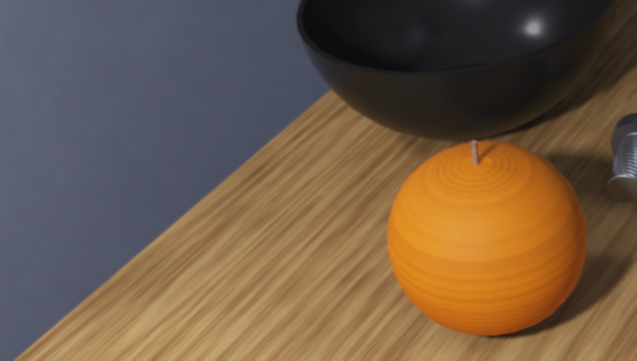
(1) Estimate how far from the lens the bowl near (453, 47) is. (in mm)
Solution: 636 mm, roughly.
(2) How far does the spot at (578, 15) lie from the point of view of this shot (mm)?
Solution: 594 mm or so.
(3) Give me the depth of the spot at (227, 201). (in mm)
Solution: 568 mm from the camera.
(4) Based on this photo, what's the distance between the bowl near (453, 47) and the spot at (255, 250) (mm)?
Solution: My estimate is 186 mm.
